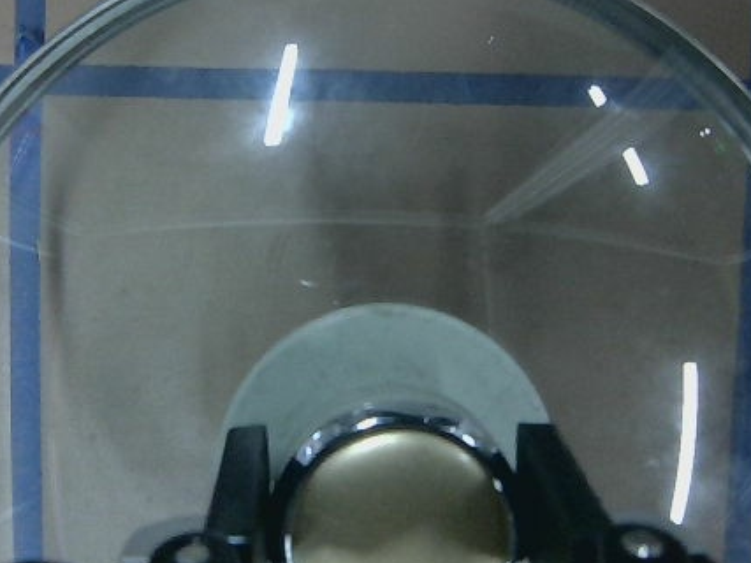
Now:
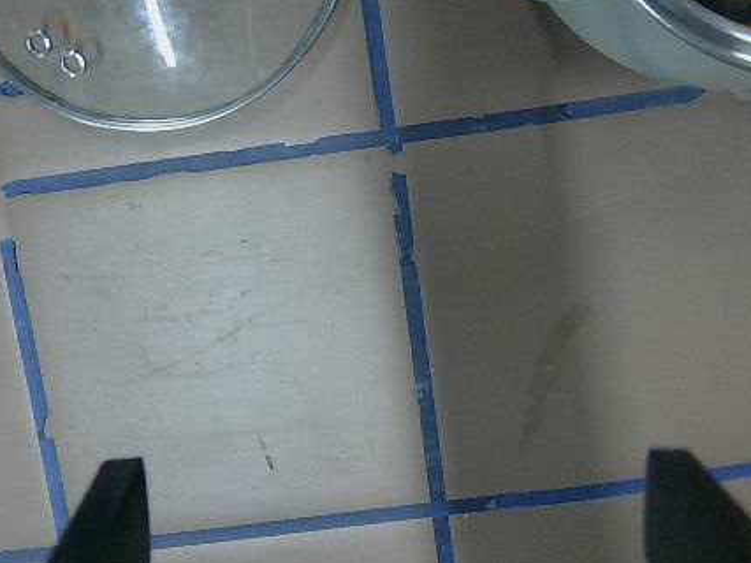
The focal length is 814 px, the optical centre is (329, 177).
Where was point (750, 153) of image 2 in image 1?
out of view
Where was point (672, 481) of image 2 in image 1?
on the gripper
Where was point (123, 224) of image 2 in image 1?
out of view
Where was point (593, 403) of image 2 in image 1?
out of view
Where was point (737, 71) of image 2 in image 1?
out of view
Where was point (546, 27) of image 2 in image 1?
out of view
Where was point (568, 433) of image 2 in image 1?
out of view
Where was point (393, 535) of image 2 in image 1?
out of view
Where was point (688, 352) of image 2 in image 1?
out of view
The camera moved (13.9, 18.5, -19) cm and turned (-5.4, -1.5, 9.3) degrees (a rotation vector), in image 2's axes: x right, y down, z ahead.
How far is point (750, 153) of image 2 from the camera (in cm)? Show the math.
In image 1: out of view, so can't triangulate
Estimated depth ≈ 47.4 cm
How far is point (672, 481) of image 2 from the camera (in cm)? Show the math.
In image 1: it moves with the camera, so can't triangulate
Estimated depth ≈ 13.3 cm
